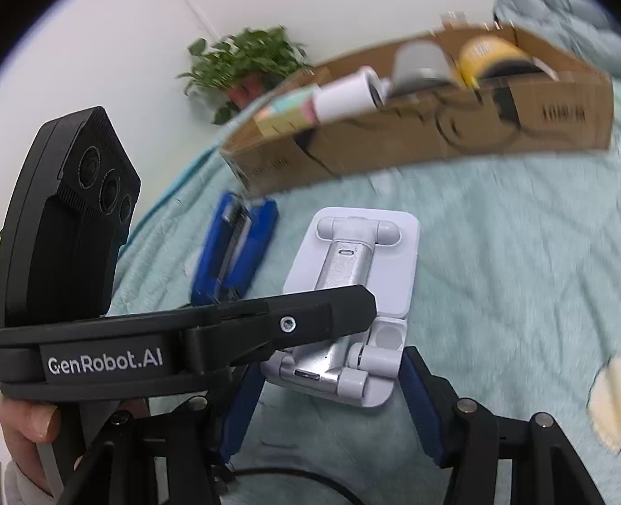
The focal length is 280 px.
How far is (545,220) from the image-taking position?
0.135m

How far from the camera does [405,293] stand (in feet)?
0.431

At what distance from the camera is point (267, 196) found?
1.117ft

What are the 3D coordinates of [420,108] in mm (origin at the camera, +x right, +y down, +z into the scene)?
(84, -116, 188)

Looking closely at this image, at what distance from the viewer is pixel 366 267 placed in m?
0.136

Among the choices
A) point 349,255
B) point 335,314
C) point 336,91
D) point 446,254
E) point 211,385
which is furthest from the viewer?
point 336,91

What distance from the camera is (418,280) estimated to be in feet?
0.535

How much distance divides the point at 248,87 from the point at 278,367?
107.0cm

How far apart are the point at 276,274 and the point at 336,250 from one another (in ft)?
0.349

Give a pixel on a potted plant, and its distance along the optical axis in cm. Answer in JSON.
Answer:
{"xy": [248, 65], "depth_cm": 76.2}

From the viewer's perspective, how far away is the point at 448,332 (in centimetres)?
13.1

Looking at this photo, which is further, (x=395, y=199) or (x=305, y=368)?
(x=395, y=199)

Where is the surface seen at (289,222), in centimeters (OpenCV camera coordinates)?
(-2.1, -3.0, 28.1)

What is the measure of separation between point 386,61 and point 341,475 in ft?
2.004

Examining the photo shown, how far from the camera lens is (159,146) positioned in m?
0.821

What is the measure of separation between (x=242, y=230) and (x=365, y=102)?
0.553 feet

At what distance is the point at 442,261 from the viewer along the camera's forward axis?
162 mm

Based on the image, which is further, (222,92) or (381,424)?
(222,92)
